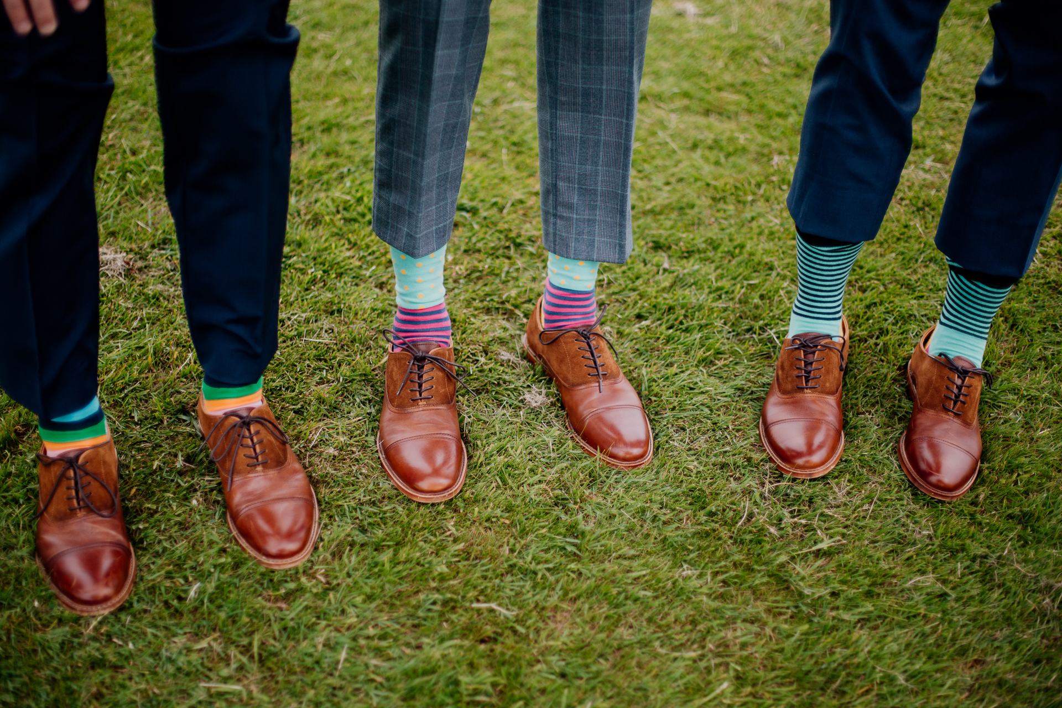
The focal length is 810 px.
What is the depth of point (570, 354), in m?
1.116
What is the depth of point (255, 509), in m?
0.935
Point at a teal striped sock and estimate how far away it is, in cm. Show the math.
Position in the image: (821, 287)
Edges: (810, 331), (831, 245)
Size in the image = sqrt((831 - 810)^2 + (331 - 245)^2) = 89 px
Physical size ≈ 12.1 cm
Distance from the camera = focal length * physical size / size in the image = 810 * 12.1 / 89 = 110.1 cm
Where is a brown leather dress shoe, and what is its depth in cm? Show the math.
Position in the image: (84, 531)
Edges: (73, 450), (93, 614)
Size in the image = sqrt((93 - 73)^2 + (614 - 450)^2) = 165 px
Physical size ≈ 18.4 cm
Distance from the camera = focal length * physical size / size in the image = 810 * 18.4 / 165 = 90.3 cm
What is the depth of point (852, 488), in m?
1.055
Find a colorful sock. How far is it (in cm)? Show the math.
Position in the image: (968, 313)
Edges: (952, 355), (982, 274)
Size in the image = sqrt((982 - 952)^2 + (355 - 274)^2) = 86 px
Physical size ≈ 12.0 cm
Distance from the camera = focal length * physical size / size in the image = 810 * 12.0 / 86 = 113.0 cm
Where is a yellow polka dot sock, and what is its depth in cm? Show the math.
Position in the image: (421, 298)
Edges: (415, 258), (426, 341)
Size in the image = sqrt((426 - 415)^2 + (341 - 258)^2) = 84 px
Physical size ≈ 11.1 cm
Distance from the camera = focal length * physical size / size in the image = 810 * 11.1 / 84 = 107.0 cm
